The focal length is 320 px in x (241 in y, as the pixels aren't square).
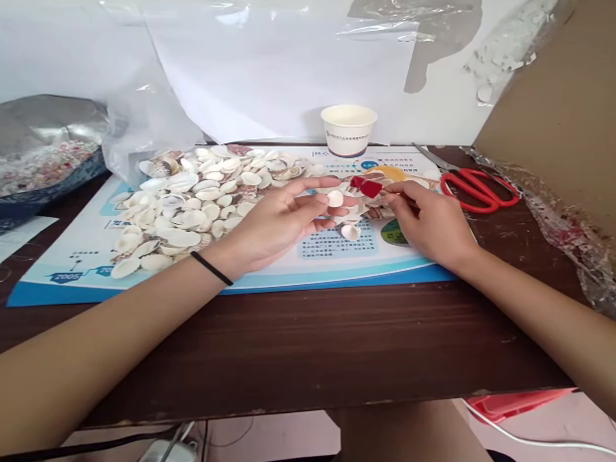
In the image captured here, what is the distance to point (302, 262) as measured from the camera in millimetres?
324

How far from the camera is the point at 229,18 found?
0.304 meters

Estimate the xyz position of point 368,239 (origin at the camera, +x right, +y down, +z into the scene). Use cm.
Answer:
(6.4, 1.3, 34.2)

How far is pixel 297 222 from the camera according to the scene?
0.956ft

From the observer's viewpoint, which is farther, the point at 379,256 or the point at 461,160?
the point at 461,160

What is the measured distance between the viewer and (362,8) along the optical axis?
0.920ft

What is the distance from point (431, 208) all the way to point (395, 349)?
156mm

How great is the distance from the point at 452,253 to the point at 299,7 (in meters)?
0.363

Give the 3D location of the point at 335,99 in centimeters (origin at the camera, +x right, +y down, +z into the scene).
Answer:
(3.3, -22.9, 38.9)

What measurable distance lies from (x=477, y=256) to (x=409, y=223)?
7.1cm

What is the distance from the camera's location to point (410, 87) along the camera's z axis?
36.3 centimetres

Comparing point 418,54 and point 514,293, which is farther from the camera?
point 418,54

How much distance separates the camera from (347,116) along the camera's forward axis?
377 millimetres

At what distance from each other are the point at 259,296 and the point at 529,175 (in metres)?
0.370

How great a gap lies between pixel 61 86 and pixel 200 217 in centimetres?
28.6

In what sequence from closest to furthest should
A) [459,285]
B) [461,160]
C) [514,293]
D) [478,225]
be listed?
1. [514,293]
2. [459,285]
3. [478,225]
4. [461,160]

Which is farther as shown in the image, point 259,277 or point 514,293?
point 259,277

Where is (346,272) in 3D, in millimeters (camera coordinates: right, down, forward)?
(37, 51, 310)

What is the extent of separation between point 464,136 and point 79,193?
1.701ft

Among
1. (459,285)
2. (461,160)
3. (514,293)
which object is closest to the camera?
(514,293)

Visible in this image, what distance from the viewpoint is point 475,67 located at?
32.6 centimetres

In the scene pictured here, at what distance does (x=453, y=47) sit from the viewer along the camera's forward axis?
305mm

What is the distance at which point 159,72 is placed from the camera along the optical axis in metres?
0.364
